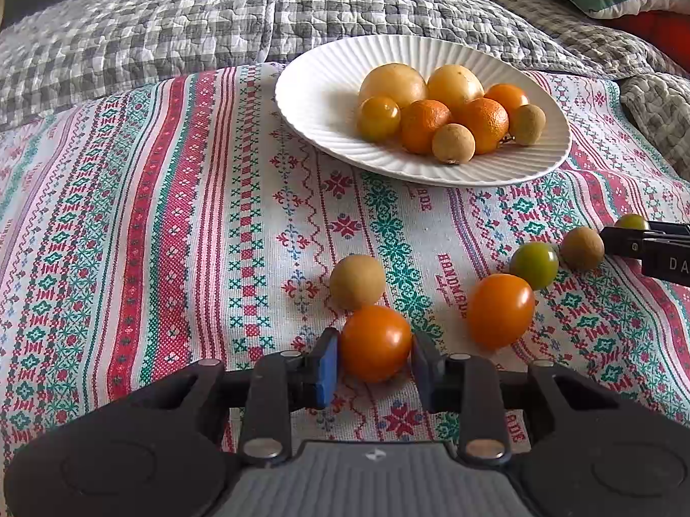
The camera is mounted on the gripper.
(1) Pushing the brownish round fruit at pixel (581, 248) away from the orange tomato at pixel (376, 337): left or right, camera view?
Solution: Right
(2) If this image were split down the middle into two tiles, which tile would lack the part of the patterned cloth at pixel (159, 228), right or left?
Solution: Right
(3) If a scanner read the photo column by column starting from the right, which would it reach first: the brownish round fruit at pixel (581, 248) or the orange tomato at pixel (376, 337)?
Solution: The brownish round fruit
